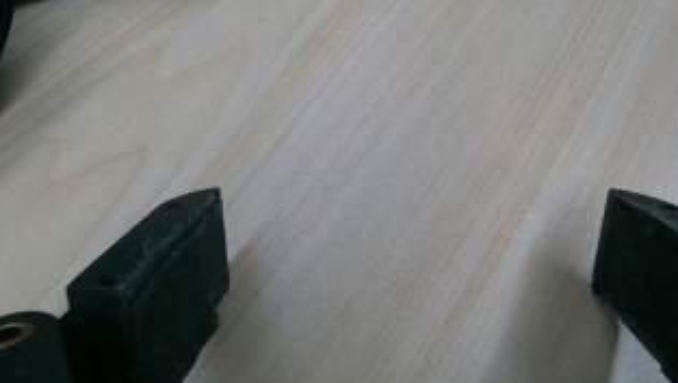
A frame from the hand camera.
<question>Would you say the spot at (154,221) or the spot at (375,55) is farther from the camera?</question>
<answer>the spot at (375,55)</answer>
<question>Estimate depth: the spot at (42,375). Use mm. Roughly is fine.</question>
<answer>53 millimetres</answer>
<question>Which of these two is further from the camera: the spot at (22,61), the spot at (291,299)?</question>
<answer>the spot at (22,61)</answer>
